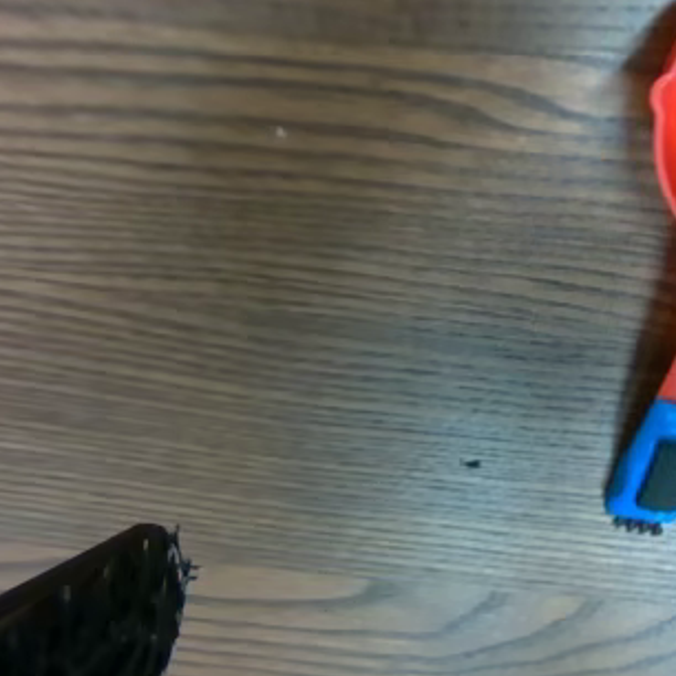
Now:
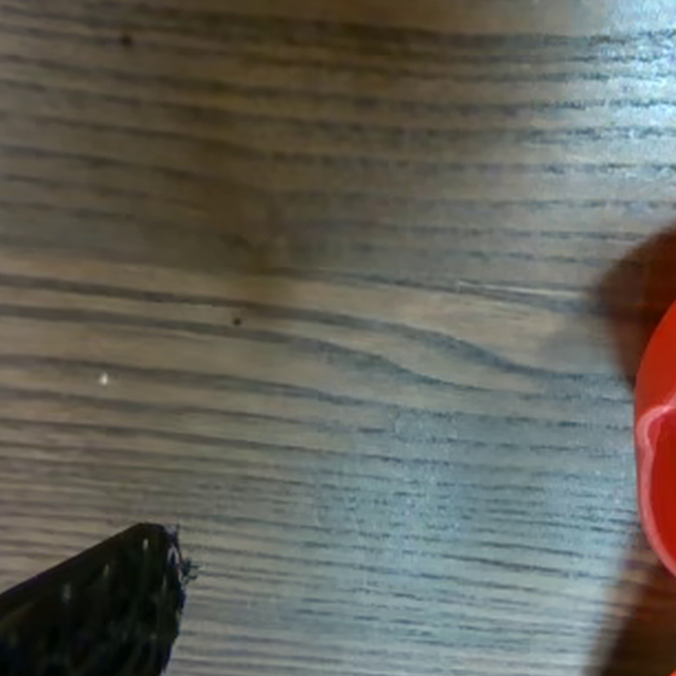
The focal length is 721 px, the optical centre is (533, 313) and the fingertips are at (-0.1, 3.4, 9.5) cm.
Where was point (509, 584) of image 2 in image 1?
[566, 302]
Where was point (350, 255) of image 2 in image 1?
[454, 29]
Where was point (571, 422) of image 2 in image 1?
[611, 159]
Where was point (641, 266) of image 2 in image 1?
[657, 30]
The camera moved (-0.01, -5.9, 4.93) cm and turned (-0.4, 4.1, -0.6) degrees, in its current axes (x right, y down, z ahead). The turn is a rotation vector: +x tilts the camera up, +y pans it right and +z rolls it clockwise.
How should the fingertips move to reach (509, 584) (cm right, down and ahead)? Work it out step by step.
Match in image 1: (566, 302)
Lens distortion: small
Without the rotation = (566, 302) rotated by (0.4, -4.1, 0.6) degrees = (515, 297)
Parallax in y = 297 - 584 = -287 px
Pixels from centre = 297 - 313 = -16 px
Depth = (focal length × move down - pixels from centre × move ahead) / parallax = (721 × (-5.9) - (-16) × 4.93) / (-287) = (-4253.9 - (-78.88)) / (-287) = -4175.02 / (-287) = 14.5 cm
Right of the camera = (x - centre x) × depth / focal length = (509 - 533) × 14.5 / 721 = -0.5 cm
Down from the camera = (y - centre y) × depth / focal length = (584 - 313) × 14.5 / 721 = 5.5 cm
From the fingertips = (right, down, depth) - fingertips = (-0.5, 5.5, 14.5) - (-0.1, 3.4, 9.5) = (-0.4, 2.1, 5.0) cm
Would closing now pinch that exact spot? no
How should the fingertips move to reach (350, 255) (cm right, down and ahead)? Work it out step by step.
Match in image 1: (454, 29)
Lens distortion: small
Without the rotation = (454, 29) rotated by (0.4, -4.1, 0.6) degrees = (404, 19)
Parallax in y = 19 - 255 = -236 px
Pixels from centre = 19 - 313 = -294 px
Depth = (focal length × move down - pixels from centre × move ahead) / parallax = (721 × (-5.9) - (-294) × 4.93) / (-236) = (-4253.9 - (-1449.42)) / (-236) = -2804.48 / (-236) = 11.9 cm
Right of the camera = (x - centre x) × depth / focal length = (350 - 533) × 11.9 / 721 = -3.0 cm
Down from the camera = (y - centre y) × depth / focal length = (255 - 313) × 11.9 / 721 = -1.0 cm
From the fingertips = (right, down, depth) - fingertips = (-3.0, -1.0, 11.9) - (-0.1, 3.4, 9.5) = (-2.9, -4.4, 2.4) cm
Would closing now pinch that exact spot? no
